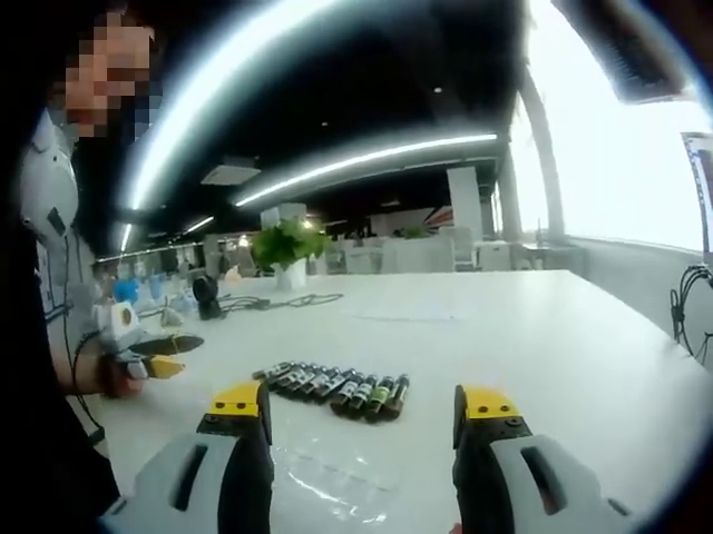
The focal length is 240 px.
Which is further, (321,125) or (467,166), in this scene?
(467,166)

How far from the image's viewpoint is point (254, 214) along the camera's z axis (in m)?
5.224

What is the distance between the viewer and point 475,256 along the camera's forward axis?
2733 mm

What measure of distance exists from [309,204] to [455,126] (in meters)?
3.713

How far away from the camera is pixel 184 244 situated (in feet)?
15.571

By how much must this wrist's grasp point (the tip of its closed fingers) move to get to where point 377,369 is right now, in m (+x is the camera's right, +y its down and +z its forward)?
(0.001, 0.082, 0.187)

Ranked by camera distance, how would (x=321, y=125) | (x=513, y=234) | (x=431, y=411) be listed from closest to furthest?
1. (x=431, y=411)
2. (x=321, y=125)
3. (x=513, y=234)

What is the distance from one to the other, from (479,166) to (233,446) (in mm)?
5585

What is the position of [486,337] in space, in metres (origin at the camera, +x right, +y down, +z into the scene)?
(0.202, 0.111, 0.360)

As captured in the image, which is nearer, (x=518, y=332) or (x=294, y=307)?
(x=518, y=332)

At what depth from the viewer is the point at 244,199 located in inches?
184.88

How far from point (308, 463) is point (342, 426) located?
5.9cm

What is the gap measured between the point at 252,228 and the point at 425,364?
19.218 ft

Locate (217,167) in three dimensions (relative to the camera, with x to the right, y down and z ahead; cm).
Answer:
(-253.0, -178.4, 306.2)

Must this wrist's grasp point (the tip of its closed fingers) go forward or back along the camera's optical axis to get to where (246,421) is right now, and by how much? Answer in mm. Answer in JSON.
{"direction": "back", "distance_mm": 60}

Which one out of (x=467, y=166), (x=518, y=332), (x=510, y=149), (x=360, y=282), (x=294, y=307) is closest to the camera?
(x=518, y=332)

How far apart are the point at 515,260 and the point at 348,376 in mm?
2512

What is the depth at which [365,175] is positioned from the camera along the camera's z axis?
4.570m

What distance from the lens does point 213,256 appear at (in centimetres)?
506.2

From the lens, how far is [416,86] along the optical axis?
2187 mm

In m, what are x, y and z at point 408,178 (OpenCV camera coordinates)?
(0.905, -2.173, 5.024)

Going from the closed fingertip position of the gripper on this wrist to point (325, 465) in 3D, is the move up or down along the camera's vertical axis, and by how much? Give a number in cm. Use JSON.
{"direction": "down", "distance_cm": 11.0}

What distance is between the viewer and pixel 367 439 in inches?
7.16

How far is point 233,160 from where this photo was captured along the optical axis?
315.8 centimetres

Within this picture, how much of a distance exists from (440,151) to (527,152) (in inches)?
77.52

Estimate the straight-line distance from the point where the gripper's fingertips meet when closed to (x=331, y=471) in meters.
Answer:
0.119
